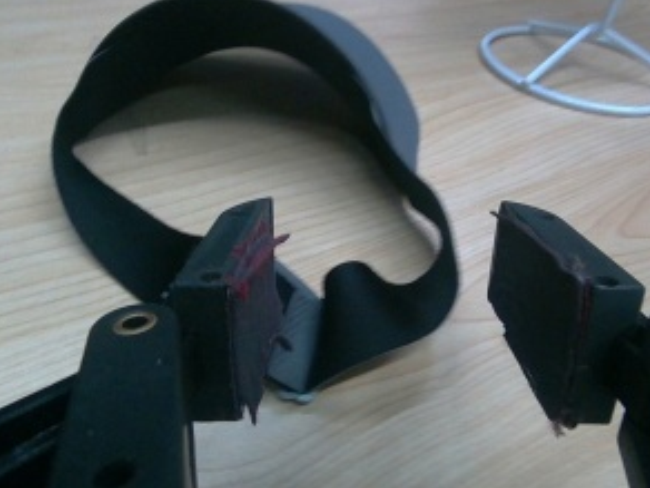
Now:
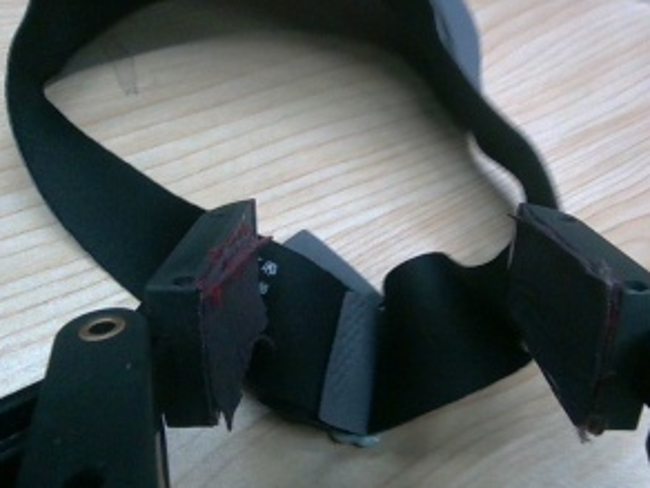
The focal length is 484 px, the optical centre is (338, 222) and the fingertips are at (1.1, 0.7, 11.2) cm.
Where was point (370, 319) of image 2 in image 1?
[312, 311]
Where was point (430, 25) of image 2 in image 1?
[368, 110]
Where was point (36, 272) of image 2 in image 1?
[58, 277]
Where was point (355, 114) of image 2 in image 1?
[316, 177]
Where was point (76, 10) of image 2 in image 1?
[110, 88]
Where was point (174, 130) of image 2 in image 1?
[174, 182]
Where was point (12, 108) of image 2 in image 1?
[54, 156]
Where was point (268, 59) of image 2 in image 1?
[250, 134]
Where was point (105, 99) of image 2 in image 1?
[121, 157]
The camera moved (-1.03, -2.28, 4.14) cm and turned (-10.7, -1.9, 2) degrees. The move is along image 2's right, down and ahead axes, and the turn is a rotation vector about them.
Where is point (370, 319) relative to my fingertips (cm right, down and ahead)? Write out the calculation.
Same point in image 1: (312, 311)
Lens distortion: small
Corrected for the turn = (312, 311) rotated by (10.7, 1.9, -2) degrees = (330, 220)
Parallax in y = 220 − 319 = -99 px
Pixels from centre = 220 − 222 = -2 px
Depth = (focal length × move down − pixels from centre × move ahead) ÷ parallax = (484 × (-2.28) − (-2) × 4.14) ÷ (-99) = (-1103.52 − (-8.28)) ÷ (-99) = -1095.24 ÷ (-99) = 11.1 cm
Right of the camera = (x − centre x) × depth ÷ focal length = (370 − 338) × 11.1 ÷ 484 = 0.7 cm
Down from the camera = (y − centre y) × depth ÷ focal length = (319 − 222) × 11.1 ÷ 484 = 2.2 cm
From the fingertips = (right, down, depth) − fingertips = (0.7, 2.2, 11.1) − (1.1, 0.7, 11.2) = (-0.4, 1.5, -0.1) cm
Between the fingers? maybe
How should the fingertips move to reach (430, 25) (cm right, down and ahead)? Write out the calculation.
Same point in image 1: (368, 110)
Lens distortion: small
Corrected for the turn = (368, 110) rotated by (10.7, 1.9, -2) degrees = (381, 7)
Parallax in x = 381 − 430 = -49 px
Pixels from centre = 381 − 338 = 43 px
Depth = (focal length × move right − pixels from centre × move ahead) ÷ parallax = (484 × (-1.03) − 43 × 4.14) ÷ (-49) = (-498.52 − 178.02) ÷ (-49) = -676.54 ÷ (-49) = 13.8 cm
Right of the camera = (x − centre x) × depth ÷ focal length = (430 − 338) × 13.8 ÷ 484 = 2.6 cm
Down from the camera = (y − centre y) × depth ÷ focal length = (25 − 222) × 13.8 ÷ 484 = -5.6 cm
From the fingertips = (right, down, depth) − fingertips = (2.6, -5.6, 13.8) − (1.1, 0.7, 11.2) = (1.5, -6.3, 2.6) cm
Between the fingers? no
